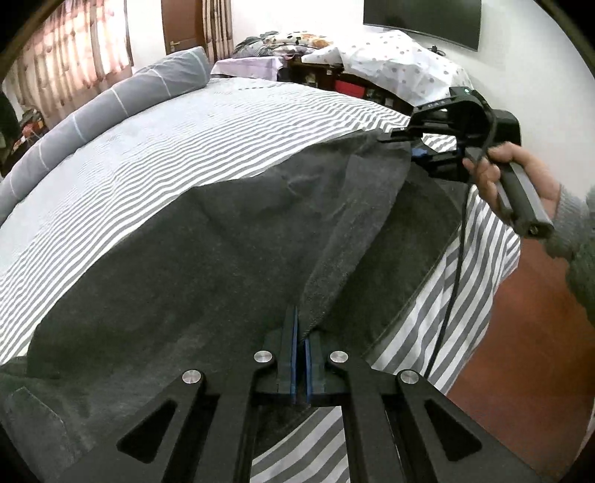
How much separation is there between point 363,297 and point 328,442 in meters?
0.113

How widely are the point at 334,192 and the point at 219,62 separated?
2.840 metres

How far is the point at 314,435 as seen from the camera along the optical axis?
0.378ft

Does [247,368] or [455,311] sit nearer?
[247,368]

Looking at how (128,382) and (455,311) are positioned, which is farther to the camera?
(455,311)

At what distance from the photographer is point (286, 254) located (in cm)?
18.4

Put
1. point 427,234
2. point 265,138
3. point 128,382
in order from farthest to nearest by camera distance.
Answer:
1. point 265,138
2. point 427,234
3. point 128,382

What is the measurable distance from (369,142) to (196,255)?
0.257 m

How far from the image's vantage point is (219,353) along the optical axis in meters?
0.137

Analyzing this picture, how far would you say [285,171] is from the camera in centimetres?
25.2

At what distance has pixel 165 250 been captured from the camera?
0.590 feet

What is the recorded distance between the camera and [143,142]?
14.91 inches

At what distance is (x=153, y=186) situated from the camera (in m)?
0.263

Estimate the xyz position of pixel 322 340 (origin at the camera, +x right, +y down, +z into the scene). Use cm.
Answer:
(1.0, 4.0, 9.5)

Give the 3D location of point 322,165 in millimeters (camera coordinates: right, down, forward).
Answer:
(28, -100, 257)

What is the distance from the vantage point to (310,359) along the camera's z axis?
0.269ft

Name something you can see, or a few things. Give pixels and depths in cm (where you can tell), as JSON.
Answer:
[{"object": "spotted cloth", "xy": [394, 63]}, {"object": "red-brown floor", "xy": [521, 353]}, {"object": "grey bolster pillow", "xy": [112, 100]}, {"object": "grey-and-white striped sheet", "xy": [179, 141], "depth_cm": 35.4}]

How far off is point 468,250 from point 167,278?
0.303 metres
